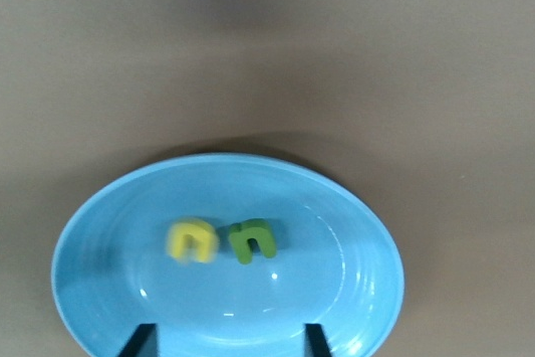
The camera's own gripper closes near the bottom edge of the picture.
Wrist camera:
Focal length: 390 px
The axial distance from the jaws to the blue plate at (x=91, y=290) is 6.3 centimeters.
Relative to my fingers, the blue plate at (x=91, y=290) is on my left.
